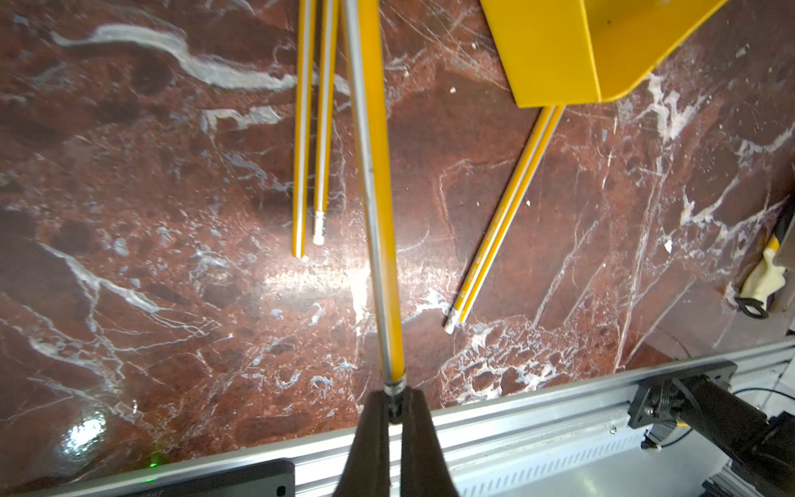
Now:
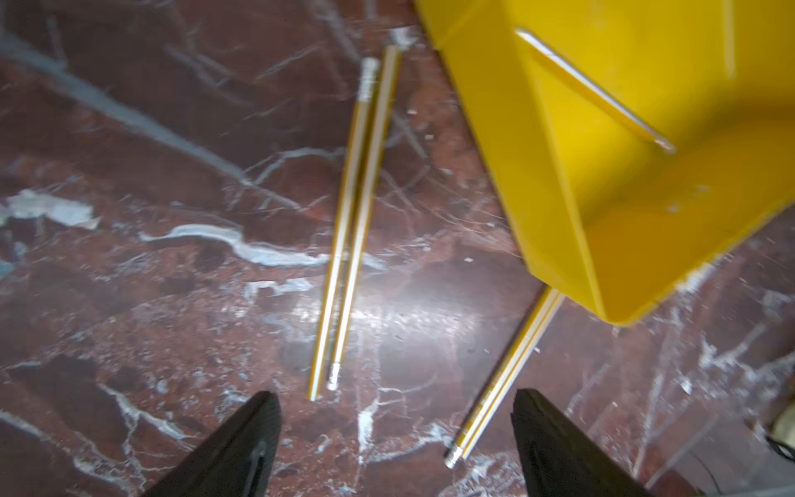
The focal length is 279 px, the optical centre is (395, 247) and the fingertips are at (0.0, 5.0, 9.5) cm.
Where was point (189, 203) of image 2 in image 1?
out of view
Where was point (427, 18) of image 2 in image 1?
out of view
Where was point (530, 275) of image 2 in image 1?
[518, 109]
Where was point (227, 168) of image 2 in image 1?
out of view
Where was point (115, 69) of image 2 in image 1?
out of view
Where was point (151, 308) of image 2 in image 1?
[88, 142]
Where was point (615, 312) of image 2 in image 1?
[609, 86]
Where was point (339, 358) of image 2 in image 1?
[322, 211]
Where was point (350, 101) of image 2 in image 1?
out of view
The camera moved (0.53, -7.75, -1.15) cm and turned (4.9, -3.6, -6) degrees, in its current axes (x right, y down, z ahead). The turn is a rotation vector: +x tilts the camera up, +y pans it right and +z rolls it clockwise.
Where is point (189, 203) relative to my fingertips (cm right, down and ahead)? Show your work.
Match in image 1: out of view, so can't triangulate
Depth ≈ 14.1 cm
Right of the camera ≈ -10.5 cm
Down from the camera ≈ -2.1 cm
From the fingertips = (right, down, depth) − fingertips = (-10.5, -2.1, 14.1) − (0.0, 5.0, 9.5) = (-10.5, -7.1, 4.6) cm
Between the fingers? no
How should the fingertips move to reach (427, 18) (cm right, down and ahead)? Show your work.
Match in image 1: out of view, so can't triangulate
Depth ≈ 13.4 cm
Right of the camera ≈ 1.5 cm
Down from the camera ≈ -10.3 cm
From the fingertips = (right, down, depth) − fingertips = (1.5, -10.3, 13.4) − (0.0, 5.0, 9.5) = (1.5, -15.3, 3.9) cm
Between the fingers? no
